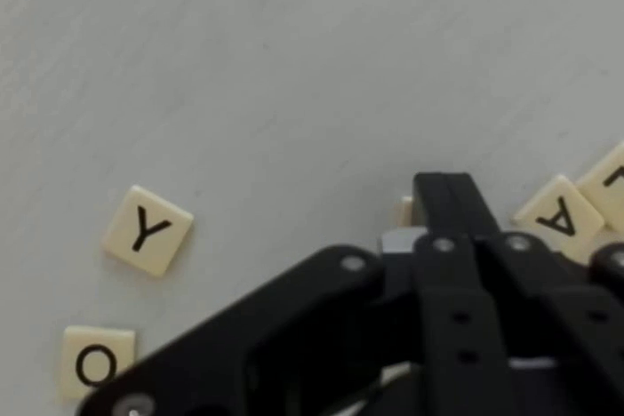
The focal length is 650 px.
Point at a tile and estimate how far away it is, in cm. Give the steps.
Pixel: (150, 227)
Edge pixels: (129, 263), (164, 200)
Apparent span = √((164 - 129)² + (263 - 200)²) = 72 px
Physical span ≈ 1.9 cm
Distance from the camera = focal length × physical span / apparent span = 650 × 1.9 / 72 = 17.2 cm
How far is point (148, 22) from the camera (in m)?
0.173
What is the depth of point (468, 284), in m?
0.111
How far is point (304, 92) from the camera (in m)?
0.176
